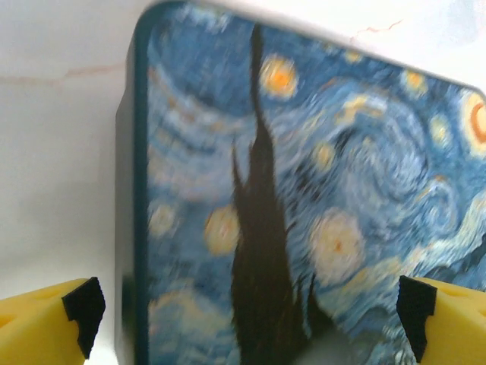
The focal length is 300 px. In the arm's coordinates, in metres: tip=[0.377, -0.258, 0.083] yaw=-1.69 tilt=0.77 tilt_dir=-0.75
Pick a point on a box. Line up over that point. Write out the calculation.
Box: pixel (303, 190)
Where the gripper would land: (248, 291)
Error right in the picture ≈ 0.011 m
Error up in the picture ≈ 0.031 m
Picture right, in the arm's axes = (cos(yaw), sin(yaw)) = (cos(-1.69), sin(-1.69)) = (-0.119, -0.993)
Picture up, in the arm's axes = (-sin(yaw), cos(yaw)) = (0.993, -0.119)
Move = error right × picture right + error up × picture up = 0.011 × (-0.119, -0.993) + 0.031 × (0.993, -0.119) = (0.029, -0.015) m
Goal = tip + move = (0.377, -0.258) + (0.029, -0.015) = (0.406, -0.273) m
Length of the move = √(0.029² + (-0.015)²) = 0.033 m
Already lined up (within 0.02 m)? 0.033 ≥ 0.02, so no
